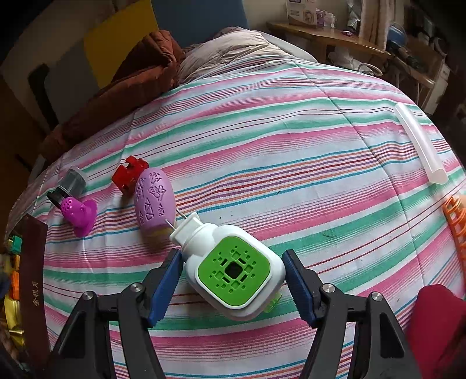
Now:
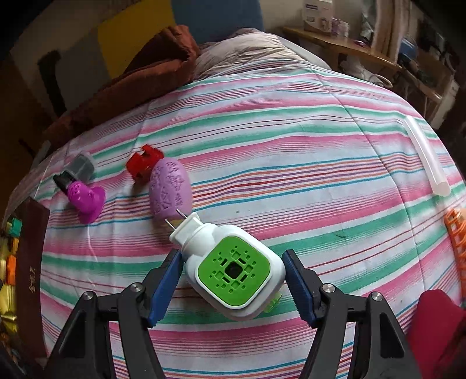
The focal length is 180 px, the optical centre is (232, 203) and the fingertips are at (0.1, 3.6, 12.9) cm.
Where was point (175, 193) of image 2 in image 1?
[158, 203]
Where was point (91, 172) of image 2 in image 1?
[82, 186]
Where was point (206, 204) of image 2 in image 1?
[190, 211]
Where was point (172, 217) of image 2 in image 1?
[156, 227]
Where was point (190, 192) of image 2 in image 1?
[173, 201]
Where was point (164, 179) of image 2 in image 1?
[147, 190]
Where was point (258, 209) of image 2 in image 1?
[241, 213]
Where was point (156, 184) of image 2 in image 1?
[140, 195]
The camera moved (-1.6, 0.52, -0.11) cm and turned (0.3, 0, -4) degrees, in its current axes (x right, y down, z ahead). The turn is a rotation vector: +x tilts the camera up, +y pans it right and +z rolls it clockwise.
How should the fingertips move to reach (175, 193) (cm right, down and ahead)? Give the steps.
In image 1: (158, 203)
Lens distortion: too large to triangulate
Depth: about 15.4 cm
Right of the camera = (x - centre x) * depth / focal length = (175 - 232) * 15.4 / 180 = -4.9 cm
Down from the camera = (y - centre y) * depth / focal length = (193 - 203) * 15.4 / 180 = -0.9 cm
From the fingertips = (right, down, depth) - fingertips = (-4.9, -0.9, 15.4) - (0.1, 3.6, 12.9) = (-5.0, -4.5, 2.5) cm
Between the fingers? no
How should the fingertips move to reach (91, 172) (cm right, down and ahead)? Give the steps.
In image 1: (82, 186)
Lens distortion: too large to triangulate
Depth: about 20.3 cm
Right of the camera: about -21.0 cm
Down from the camera: about -4.6 cm
From the fingertips = (right, down, depth) - fingertips = (-21.0, -4.6, 20.3) - (0.1, 3.6, 12.9) = (-21.1, -8.2, 7.4) cm
Between the fingers? no
